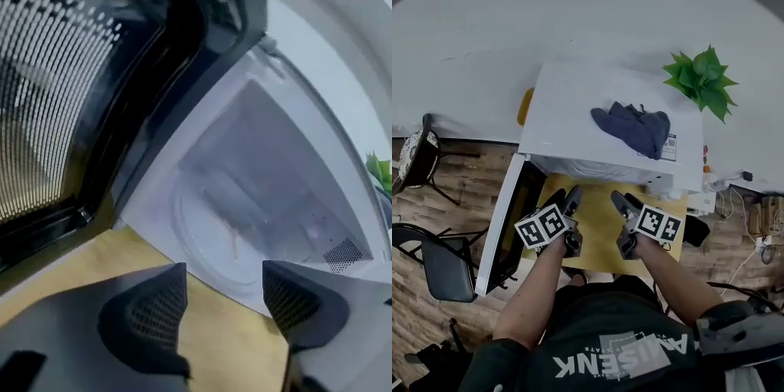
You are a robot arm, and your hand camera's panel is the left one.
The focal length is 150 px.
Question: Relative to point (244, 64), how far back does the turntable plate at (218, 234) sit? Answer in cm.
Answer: 17.4

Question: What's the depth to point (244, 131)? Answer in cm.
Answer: 33.3

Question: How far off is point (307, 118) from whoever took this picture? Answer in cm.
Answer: 8.8

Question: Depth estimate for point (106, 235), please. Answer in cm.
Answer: 17.4

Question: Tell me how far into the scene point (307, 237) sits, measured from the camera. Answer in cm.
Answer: 25.5

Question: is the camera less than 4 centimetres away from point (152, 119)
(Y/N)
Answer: N

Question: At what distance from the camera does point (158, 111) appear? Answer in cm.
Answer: 8.5

